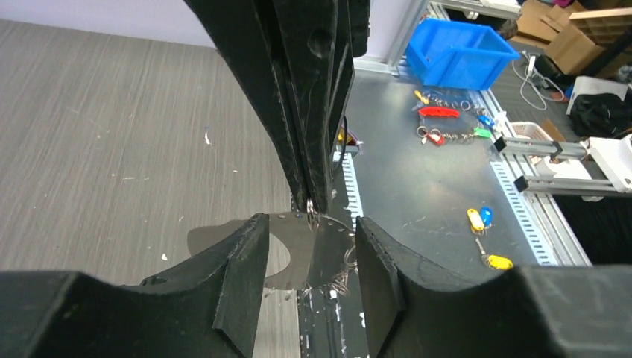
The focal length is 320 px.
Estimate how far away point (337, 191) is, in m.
0.60
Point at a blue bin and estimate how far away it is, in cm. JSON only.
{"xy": [459, 55], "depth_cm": 77.6}
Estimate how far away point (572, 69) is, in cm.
265.5
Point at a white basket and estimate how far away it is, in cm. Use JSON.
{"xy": [528, 130], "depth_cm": 166.5}
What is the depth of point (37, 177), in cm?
49.1
